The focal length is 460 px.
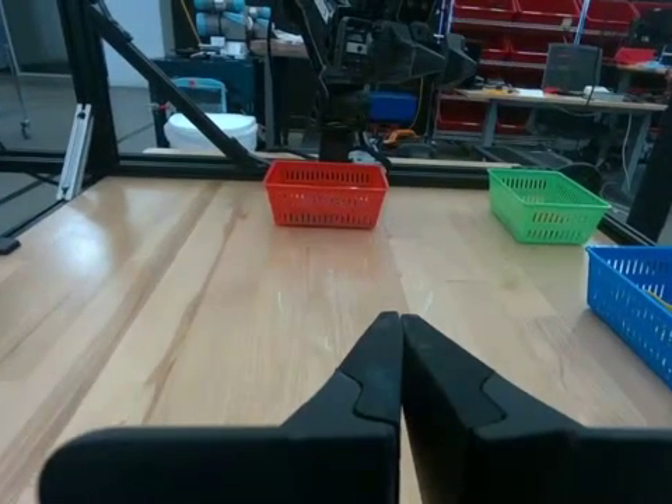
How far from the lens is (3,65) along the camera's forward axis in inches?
187.57

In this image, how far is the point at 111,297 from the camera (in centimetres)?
41.2

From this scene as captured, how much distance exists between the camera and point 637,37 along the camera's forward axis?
3299 millimetres

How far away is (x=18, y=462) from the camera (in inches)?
10.07

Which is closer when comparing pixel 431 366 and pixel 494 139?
pixel 431 366

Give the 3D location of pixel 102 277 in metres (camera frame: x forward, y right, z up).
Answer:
(0.442, -0.222, -0.025)

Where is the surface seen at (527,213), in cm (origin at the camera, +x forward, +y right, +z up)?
(52.8, 22.7, 4.6)

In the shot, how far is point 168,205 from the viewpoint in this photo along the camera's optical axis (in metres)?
0.62

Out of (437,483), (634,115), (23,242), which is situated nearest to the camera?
(437,483)

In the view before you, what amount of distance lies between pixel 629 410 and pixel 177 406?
1.009 feet

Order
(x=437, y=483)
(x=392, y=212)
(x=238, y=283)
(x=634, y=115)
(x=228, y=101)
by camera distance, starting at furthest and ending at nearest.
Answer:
(x=634, y=115) → (x=228, y=101) → (x=392, y=212) → (x=238, y=283) → (x=437, y=483)

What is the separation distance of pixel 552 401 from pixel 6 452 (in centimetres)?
34.1

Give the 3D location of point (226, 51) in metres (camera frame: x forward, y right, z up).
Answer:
(2.629, -0.626, 1.151)

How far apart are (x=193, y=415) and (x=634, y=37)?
13.757 feet

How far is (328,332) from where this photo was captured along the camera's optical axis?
37.5cm

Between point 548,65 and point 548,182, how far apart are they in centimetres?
299.6

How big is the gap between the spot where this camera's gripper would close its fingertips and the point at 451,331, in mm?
291

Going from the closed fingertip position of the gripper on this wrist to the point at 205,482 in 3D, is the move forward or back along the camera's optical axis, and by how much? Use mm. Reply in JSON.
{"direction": "back", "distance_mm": 72}

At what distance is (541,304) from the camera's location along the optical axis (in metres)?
0.43

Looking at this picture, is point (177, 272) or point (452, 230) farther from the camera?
point (452, 230)

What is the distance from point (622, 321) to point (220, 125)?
224.3 centimetres

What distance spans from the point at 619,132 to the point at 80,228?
4.12 meters

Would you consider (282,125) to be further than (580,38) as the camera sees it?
No

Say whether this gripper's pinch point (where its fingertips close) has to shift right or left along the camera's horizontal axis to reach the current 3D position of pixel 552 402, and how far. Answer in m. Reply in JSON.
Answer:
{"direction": "right", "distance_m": 0.136}

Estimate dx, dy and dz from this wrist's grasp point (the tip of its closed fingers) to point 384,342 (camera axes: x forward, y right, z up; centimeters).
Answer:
(-2.1, -0.7, 0.2)

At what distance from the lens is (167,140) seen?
2525 mm

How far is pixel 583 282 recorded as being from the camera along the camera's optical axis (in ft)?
1.54
